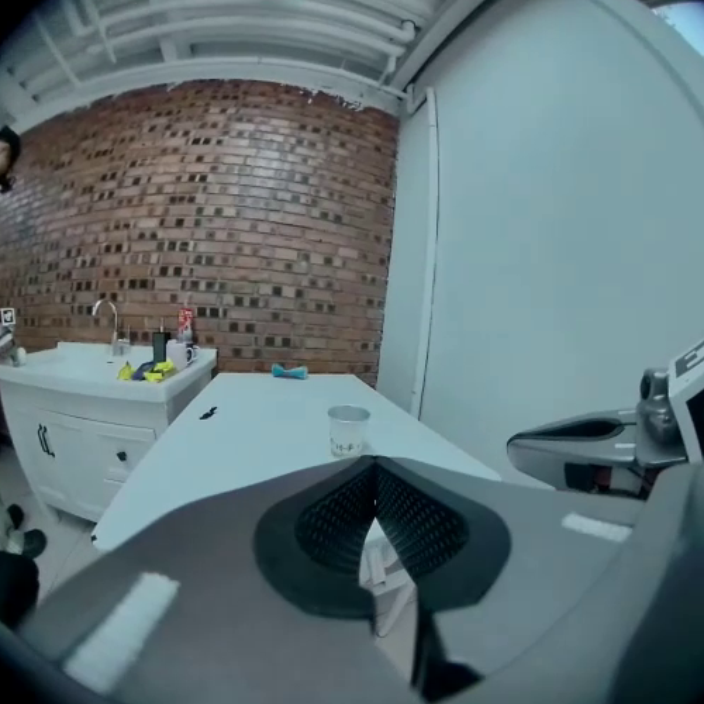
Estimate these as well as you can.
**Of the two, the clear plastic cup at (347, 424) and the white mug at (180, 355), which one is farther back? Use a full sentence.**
Of the clear plastic cup at (347, 424) and the white mug at (180, 355), the more distant from the viewpoint is the white mug.

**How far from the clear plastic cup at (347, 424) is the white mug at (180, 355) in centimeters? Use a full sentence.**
As the crow flies, the white mug at (180, 355) to the clear plastic cup at (347, 424) is 78.8cm.

